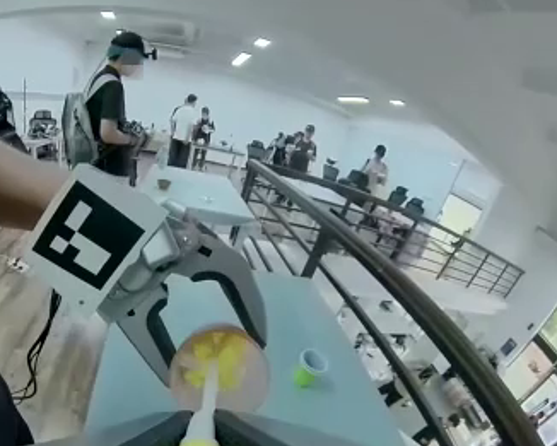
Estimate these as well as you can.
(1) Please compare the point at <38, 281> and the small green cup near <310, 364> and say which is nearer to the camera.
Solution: the small green cup near <310, 364>
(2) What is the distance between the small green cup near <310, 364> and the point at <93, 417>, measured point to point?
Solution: 55.0 centimeters
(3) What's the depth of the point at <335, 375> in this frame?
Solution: 71.5 centimeters
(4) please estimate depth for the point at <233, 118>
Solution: 691.5 centimeters
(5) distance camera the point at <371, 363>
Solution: 445.6 centimeters
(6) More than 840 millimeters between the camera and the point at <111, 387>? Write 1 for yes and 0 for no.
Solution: 0
